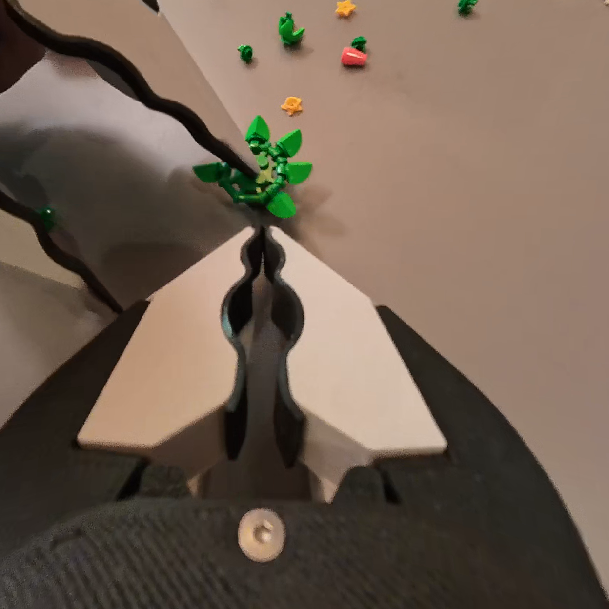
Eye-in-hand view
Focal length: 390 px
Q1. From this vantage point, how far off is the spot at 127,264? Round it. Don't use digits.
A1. seven inches

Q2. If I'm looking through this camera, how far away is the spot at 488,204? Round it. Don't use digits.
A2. seven inches

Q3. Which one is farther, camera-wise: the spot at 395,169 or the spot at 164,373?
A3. the spot at 395,169

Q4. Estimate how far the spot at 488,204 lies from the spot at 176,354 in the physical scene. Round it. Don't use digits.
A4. six inches

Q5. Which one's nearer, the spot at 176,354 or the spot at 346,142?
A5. the spot at 176,354

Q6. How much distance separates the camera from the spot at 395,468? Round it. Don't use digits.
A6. three inches

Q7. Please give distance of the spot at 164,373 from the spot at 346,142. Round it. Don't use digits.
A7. six inches

